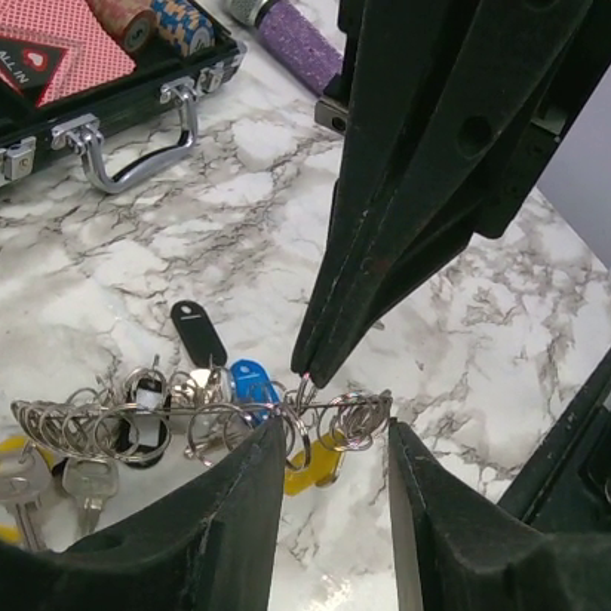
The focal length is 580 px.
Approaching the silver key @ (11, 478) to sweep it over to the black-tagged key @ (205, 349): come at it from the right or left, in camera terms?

left

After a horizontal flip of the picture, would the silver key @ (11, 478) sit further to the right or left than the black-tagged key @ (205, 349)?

right

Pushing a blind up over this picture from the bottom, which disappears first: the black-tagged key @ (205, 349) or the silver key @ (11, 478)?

the silver key

